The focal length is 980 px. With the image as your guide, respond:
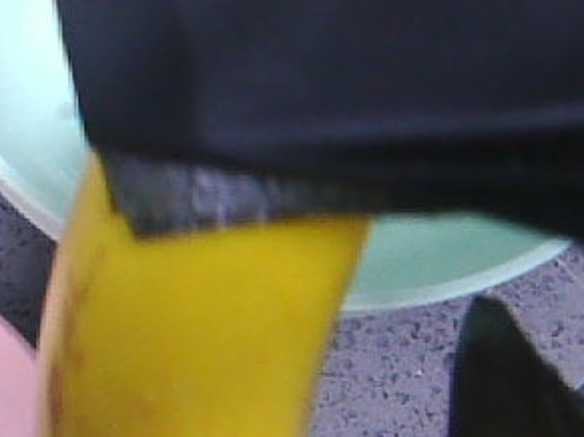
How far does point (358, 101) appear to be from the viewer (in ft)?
0.253

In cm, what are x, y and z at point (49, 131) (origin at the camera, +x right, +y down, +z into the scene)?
(-6.7, -2.4, 26.7)

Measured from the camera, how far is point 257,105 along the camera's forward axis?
79 millimetres

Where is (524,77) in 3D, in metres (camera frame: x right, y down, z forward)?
(0.016, -0.010, 0.072)

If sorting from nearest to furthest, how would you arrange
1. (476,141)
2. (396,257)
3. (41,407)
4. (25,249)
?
1. (476,141)
2. (41,407)
3. (396,257)
4. (25,249)

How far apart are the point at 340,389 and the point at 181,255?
21.0 cm

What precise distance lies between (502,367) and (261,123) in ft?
0.165

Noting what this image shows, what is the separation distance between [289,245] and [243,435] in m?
0.020

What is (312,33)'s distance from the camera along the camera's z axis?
7.7cm

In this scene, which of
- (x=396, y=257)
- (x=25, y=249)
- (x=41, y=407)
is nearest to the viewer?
(x=41, y=407)

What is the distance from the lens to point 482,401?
0.120 meters

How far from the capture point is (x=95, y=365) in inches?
3.67

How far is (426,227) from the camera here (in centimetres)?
26.6

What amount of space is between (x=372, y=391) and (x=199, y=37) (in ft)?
0.738

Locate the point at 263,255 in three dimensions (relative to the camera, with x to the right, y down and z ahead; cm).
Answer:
(-0.3, 0.3, 8.7)

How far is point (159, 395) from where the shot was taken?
0.092m

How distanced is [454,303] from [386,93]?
23.9 cm

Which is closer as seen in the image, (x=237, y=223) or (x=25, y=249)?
(x=237, y=223)

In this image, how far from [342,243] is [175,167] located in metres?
0.018

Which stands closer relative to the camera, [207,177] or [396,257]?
[207,177]

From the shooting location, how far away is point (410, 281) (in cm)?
21.2

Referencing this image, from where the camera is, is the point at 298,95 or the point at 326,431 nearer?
the point at 298,95

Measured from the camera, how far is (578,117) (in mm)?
71
